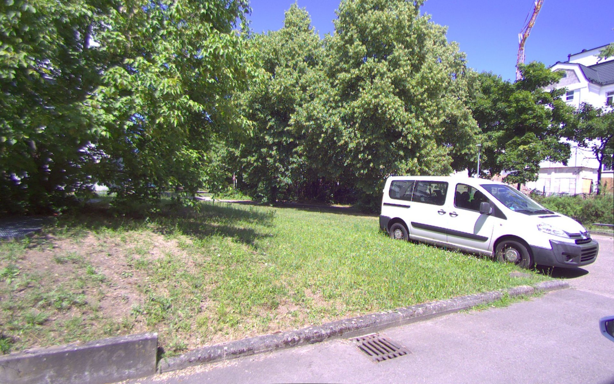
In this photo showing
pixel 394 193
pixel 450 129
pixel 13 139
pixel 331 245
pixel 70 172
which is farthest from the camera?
pixel 450 129

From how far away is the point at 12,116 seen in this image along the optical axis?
474 cm

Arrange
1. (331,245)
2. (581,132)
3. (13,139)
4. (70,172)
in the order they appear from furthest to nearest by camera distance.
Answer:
(581,132)
(331,245)
(70,172)
(13,139)

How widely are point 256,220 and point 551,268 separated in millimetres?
6496

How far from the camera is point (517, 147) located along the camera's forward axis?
782 inches

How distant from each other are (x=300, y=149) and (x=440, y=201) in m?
12.6

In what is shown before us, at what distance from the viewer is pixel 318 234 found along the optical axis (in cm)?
756

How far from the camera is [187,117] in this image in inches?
280

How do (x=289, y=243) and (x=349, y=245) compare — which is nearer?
(x=289, y=243)

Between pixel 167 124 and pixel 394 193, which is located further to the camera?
pixel 394 193

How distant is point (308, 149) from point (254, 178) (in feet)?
17.8

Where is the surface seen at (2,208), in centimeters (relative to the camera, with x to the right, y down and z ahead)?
(-515, 22, 527)

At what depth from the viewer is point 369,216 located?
51.4ft

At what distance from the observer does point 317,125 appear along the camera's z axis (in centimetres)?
1647

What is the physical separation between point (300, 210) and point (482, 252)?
11.8m

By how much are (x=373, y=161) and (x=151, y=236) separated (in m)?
12.7

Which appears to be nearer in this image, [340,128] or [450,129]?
[340,128]

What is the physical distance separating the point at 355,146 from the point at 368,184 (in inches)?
84.7

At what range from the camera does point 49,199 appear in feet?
17.6

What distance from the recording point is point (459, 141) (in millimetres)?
21639

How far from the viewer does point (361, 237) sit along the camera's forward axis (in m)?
7.73

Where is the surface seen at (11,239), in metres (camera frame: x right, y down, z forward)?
(-3.15, 0.46, 3.33)

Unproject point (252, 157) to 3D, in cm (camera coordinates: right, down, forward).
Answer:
(-376, -236, 2089)
